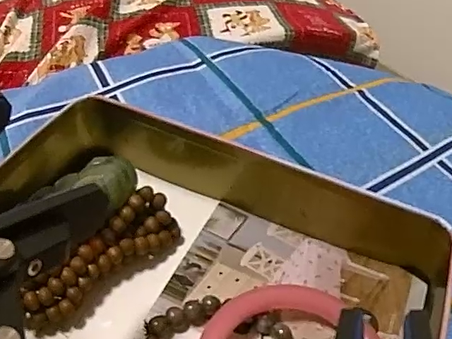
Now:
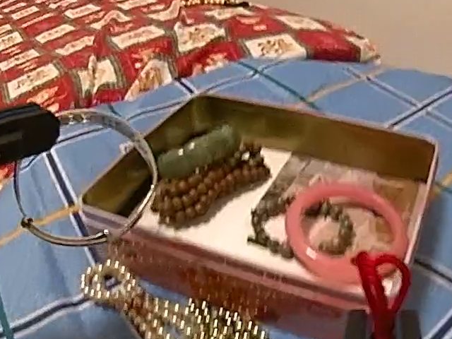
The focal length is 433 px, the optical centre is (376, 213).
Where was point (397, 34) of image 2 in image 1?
[398, 17]
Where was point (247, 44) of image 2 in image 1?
[210, 12]
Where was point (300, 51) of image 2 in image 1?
[277, 31]
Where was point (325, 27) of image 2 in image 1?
[317, 1]
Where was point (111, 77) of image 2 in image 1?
[24, 44]
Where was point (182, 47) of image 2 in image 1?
[124, 8]
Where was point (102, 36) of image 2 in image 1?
out of view
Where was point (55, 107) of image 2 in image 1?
out of view
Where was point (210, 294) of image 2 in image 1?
out of view
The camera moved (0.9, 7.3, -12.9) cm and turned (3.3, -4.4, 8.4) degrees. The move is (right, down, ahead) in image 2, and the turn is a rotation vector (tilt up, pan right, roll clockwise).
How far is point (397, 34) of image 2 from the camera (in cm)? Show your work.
Same point in image 1: (398, 17)
Lens distortion: too large to triangulate
Estimated depth ≈ 147.1 cm
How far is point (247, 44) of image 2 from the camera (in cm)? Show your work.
Same point in image 1: (210, 12)
Lens distortion: too large to triangulate
Estimated depth ≈ 52.2 cm
